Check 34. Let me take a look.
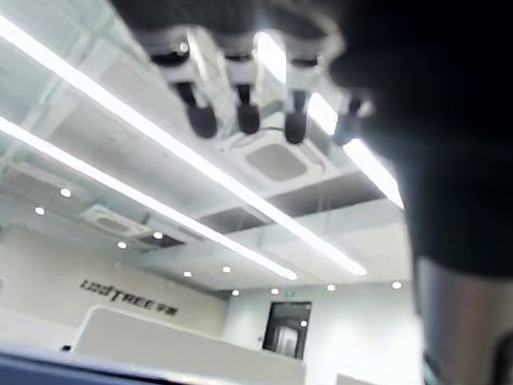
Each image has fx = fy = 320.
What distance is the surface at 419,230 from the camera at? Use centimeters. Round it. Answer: ~6 cm
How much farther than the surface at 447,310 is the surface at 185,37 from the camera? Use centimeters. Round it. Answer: ~4 cm
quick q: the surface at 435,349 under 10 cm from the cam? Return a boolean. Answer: True
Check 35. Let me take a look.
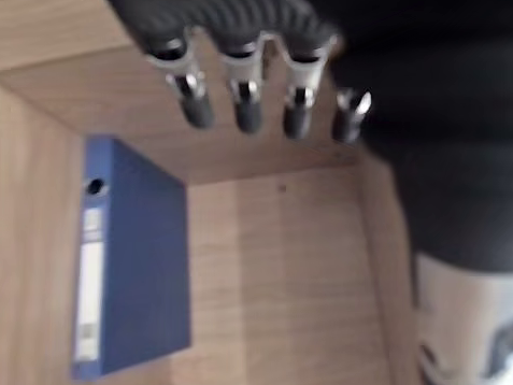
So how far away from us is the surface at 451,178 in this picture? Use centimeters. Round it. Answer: ~5 cm
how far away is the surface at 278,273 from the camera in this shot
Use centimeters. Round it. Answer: ~53 cm
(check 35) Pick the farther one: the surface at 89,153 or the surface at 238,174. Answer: The surface at 238,174
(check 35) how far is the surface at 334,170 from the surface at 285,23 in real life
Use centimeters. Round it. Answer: ~50 cm
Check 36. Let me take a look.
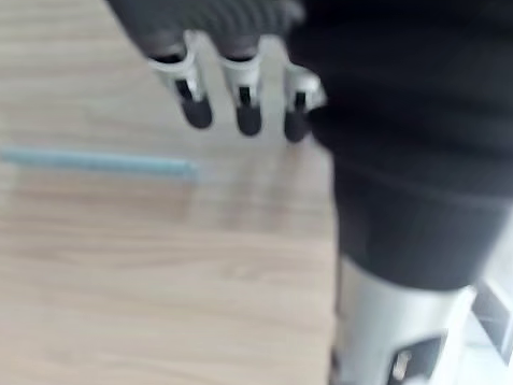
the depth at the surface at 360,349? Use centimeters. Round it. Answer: ~13 cm
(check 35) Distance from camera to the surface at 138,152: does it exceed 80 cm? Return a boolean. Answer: False
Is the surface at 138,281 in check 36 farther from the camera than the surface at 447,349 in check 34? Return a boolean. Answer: True
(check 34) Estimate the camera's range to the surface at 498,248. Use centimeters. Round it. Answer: ~5 cm
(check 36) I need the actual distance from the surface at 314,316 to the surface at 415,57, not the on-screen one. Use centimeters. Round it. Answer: ~32 cm
